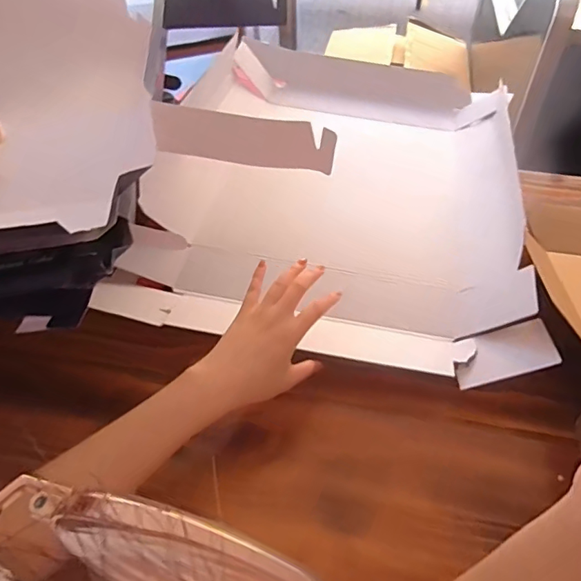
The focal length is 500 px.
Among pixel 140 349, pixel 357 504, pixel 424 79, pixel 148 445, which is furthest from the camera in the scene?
pixel 424 79

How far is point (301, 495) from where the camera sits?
492 mm

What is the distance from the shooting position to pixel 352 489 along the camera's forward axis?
499mm

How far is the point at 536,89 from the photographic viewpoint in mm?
1058

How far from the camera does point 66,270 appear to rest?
49.8 cm

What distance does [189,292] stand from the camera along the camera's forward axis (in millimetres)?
608

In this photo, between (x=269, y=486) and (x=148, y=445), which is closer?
(x=148, y=445)

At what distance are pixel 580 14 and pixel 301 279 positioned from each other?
1067 millimetres

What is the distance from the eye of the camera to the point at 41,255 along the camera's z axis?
486 millimetres

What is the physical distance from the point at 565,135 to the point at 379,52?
3.093ft

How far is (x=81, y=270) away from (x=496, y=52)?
6.429 ft

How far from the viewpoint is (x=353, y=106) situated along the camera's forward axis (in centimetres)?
92.5

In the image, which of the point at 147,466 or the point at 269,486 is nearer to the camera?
the point at 147,466

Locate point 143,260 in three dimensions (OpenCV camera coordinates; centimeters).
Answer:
(-15.7, -3.5, 55.5)

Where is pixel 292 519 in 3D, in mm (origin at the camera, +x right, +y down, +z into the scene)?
(4, 201, 477)

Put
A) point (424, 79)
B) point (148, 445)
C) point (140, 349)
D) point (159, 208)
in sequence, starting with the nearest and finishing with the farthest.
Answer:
point (148, 445) < point (140, 349) < point (159, 208) < point (424, 79)

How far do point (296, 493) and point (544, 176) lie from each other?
61.6 cm

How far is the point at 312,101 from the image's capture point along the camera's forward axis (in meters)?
0.937

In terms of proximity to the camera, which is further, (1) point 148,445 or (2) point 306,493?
(2) point 306,493

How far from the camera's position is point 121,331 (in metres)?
0.533

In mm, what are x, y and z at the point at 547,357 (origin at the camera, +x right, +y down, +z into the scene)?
(252, 65, 483)

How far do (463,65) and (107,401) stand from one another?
1.907m

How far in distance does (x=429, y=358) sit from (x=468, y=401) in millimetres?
63
